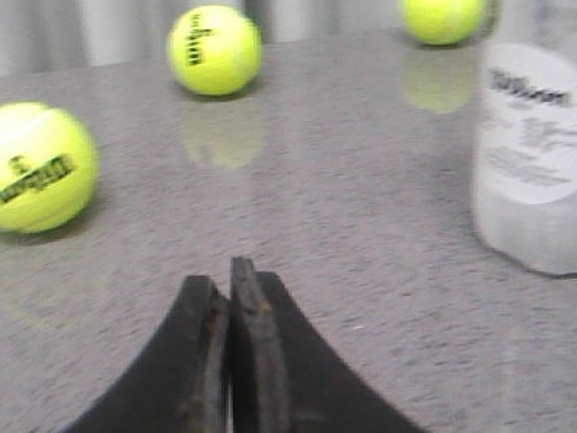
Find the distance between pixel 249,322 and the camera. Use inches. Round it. about 4 in
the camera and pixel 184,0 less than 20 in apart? no
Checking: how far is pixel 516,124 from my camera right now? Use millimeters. about 302 mm
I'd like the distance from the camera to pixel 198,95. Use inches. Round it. about 22 in
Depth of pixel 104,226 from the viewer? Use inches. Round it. about 15 in
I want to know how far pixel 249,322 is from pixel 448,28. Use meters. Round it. about 0.54 m
